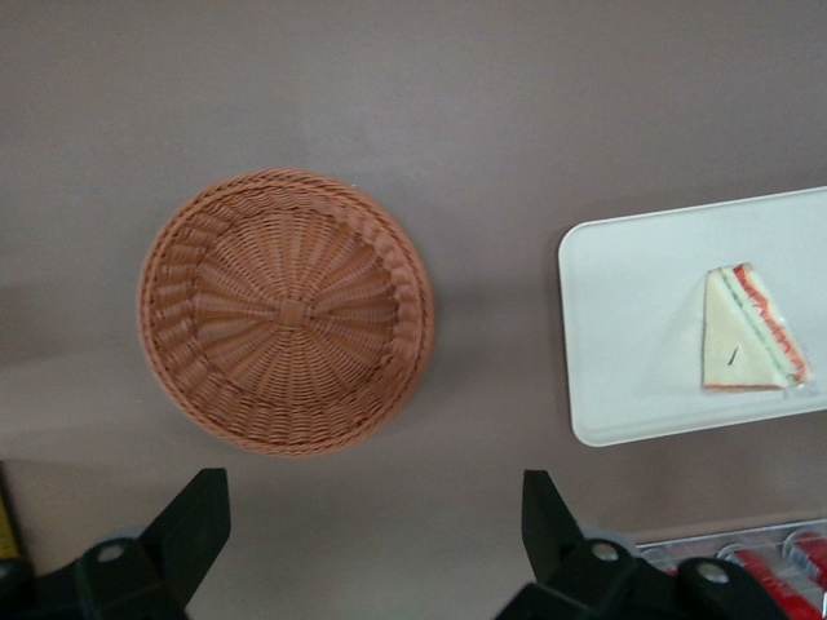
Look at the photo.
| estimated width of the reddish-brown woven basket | 287 millimetres |
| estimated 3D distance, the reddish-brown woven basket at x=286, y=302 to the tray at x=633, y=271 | 384 millimetres |
